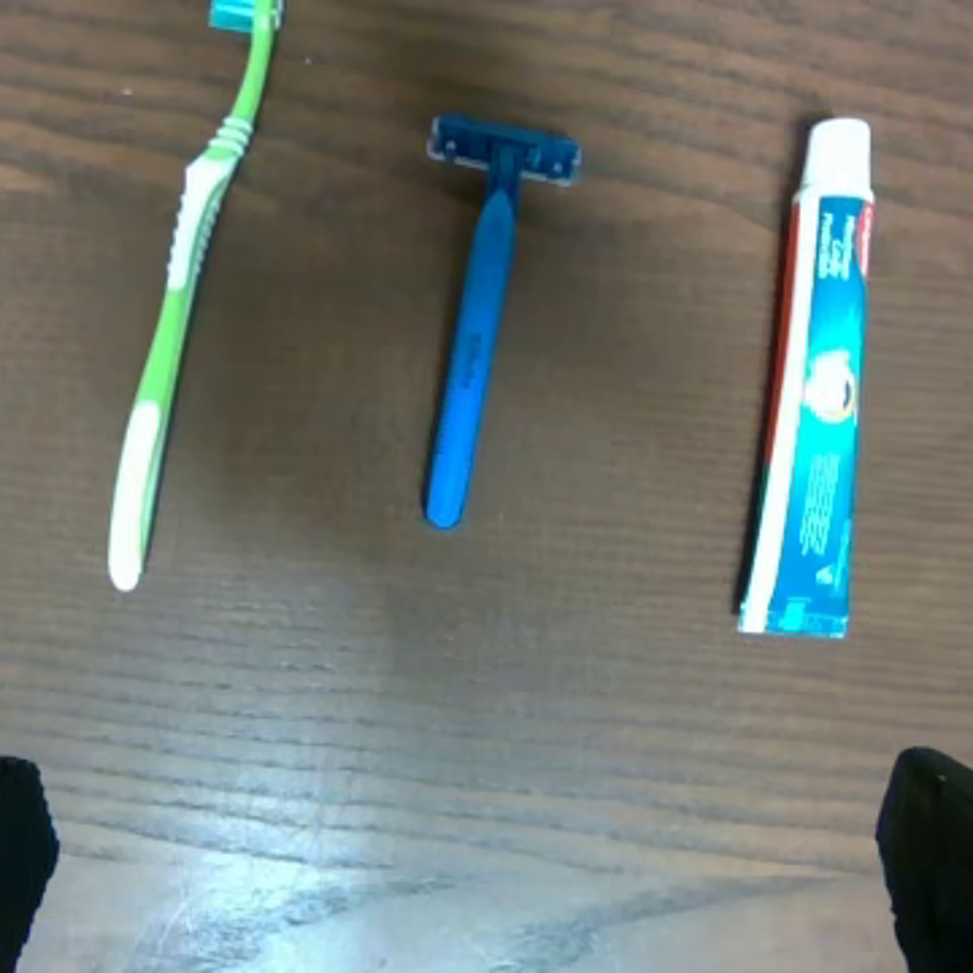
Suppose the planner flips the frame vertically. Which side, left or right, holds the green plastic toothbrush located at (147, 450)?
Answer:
Left
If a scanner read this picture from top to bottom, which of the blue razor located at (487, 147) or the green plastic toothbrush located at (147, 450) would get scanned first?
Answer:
The blue razor
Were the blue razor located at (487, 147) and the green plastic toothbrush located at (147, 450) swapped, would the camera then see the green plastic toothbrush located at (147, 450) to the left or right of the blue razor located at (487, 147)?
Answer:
Right
